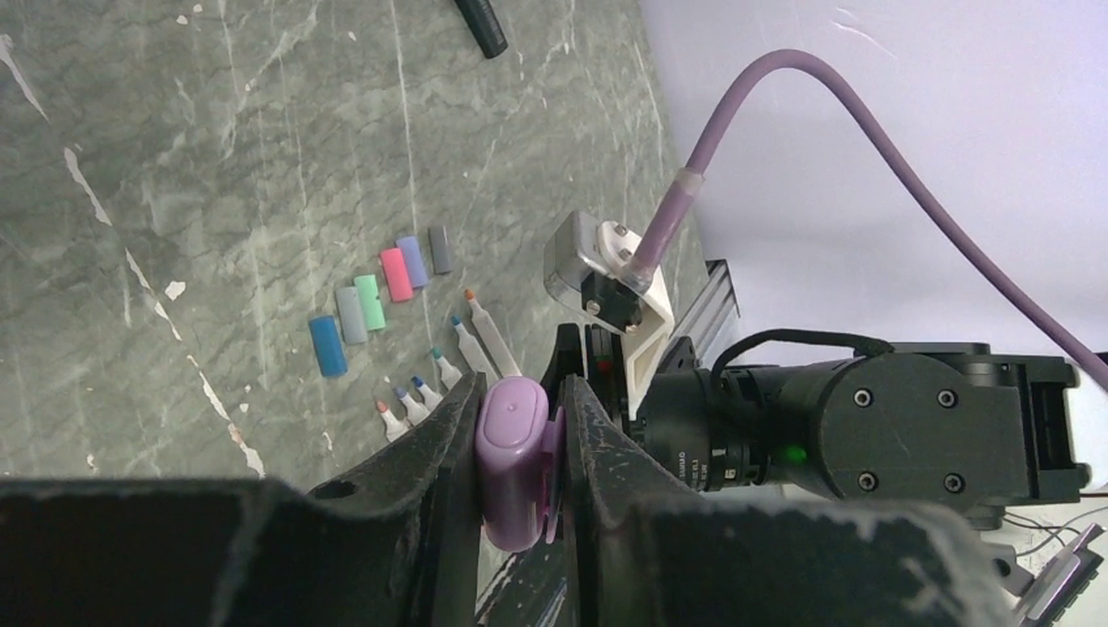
How long is the pink highlighter at pixel (518, 444) physically? Tell me briefly.
Best guess, 37 millimetres.
Compute the depth of the pink highlighter at pixel (518, 444) in camera coordinates. Tell me briefly.
112 millimetres, roughly.
how wide would u say the pink highlighter at pixel (518, 444) is
Tell me briefly.
16 millimetres or so.
